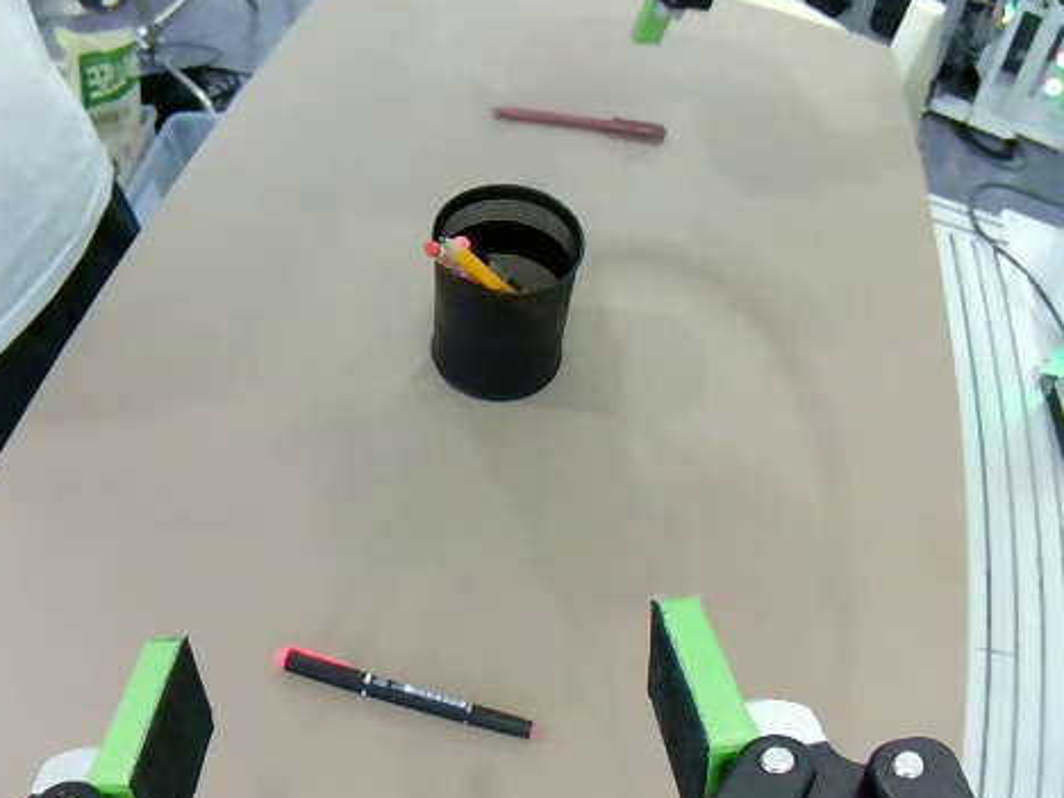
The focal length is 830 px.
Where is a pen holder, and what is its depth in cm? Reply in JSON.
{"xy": [496, 337], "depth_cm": 44.8}
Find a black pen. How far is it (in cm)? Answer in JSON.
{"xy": [296, 660], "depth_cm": 40.4}
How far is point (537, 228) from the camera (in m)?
0.461
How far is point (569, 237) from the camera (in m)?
0.448
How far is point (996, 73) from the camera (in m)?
1.975
